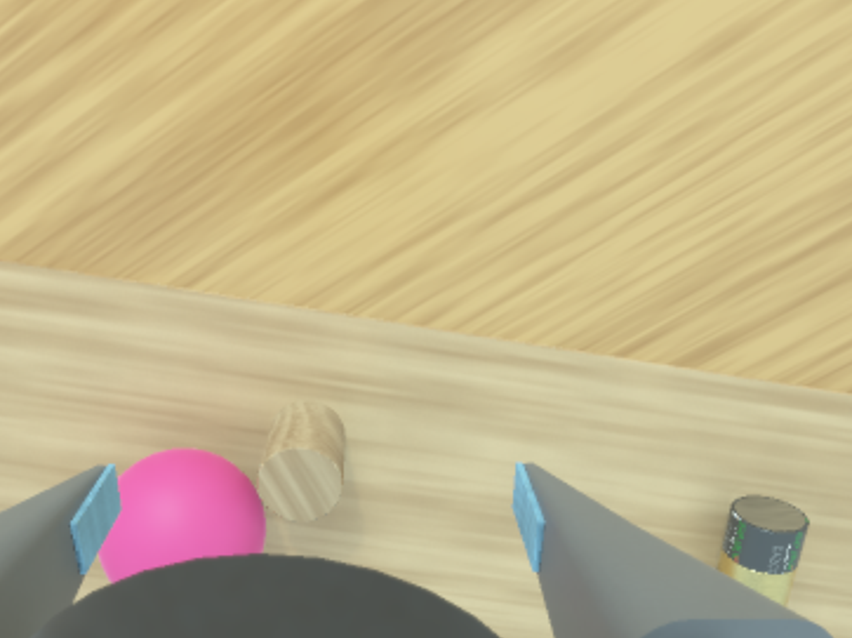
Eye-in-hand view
(1) how far till the fingertips are even with the battery
A rough figure will do.
Solution: about 0.11 meters
(2) Please give the three-axis offset from the jaws to the ball. A rough figure will do.
Solution: 0.05 meters to the left, 0.06 meters down and 0.08 meters forward
(3) Is 0.06 meters more than the distance from the fingertips to the cylinder? Write 1 for yes and 0 for no.
Solution: 0
(4) How far apart sideways are the gripper tips and the battery, and in what direction? A rough figure will do.
Solution: 0.15 meters to the right
(5) Forward distance along the approach axis, fingertips to the spot at (756, 189)? A rough figure will do.
Solution: about 0.13 meters
(6) State whether the spot at (756, 189) appears left or right of the gripper.
Solution: right
(7) tcp to the spot at (784, 580) along the approach axis, how far
A rough figure will do.
Solution: about 0.11 meters
(8) Left or right of the gripper: the spot at (784, 580)?
Solution: right
